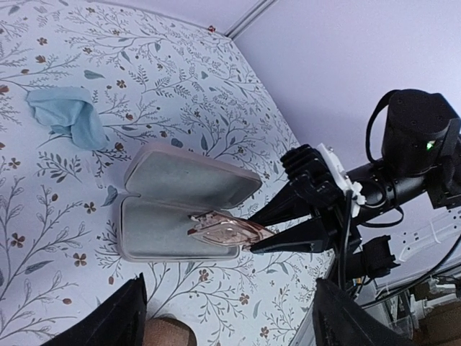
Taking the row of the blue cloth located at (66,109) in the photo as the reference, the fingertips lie below it.
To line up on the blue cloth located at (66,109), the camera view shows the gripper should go up.
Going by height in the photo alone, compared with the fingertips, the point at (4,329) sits lower.
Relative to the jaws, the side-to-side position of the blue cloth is 181 mm left.
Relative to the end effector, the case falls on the left.
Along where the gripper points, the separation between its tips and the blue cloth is 171 mm.
